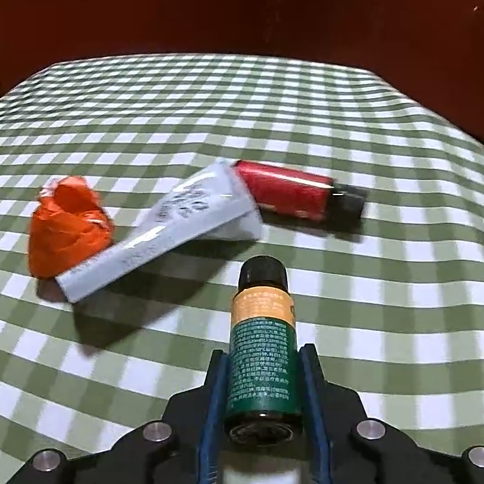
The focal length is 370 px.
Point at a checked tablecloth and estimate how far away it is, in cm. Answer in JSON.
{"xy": [438, 287], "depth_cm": 16.2}
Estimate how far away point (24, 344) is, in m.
0.141
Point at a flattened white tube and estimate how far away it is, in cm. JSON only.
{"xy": [167, 233], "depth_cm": 14.2}
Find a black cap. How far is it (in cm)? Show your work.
Position in the image: (348, 206)
Edges: (341, 229), (349, 185)
Size in pixels = √((349 - 341)² + (229 - 185)²) = 45 px
Physical size ≈ 2.2 cm
Distance from the camera = focal length · physical size / size in pixels = 370 · 2.2 / 45 = 18.1 cm
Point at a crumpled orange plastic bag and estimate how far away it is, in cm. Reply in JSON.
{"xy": [68, 227], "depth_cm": 14.1}
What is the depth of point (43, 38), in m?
0.879
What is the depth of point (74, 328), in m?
0.147
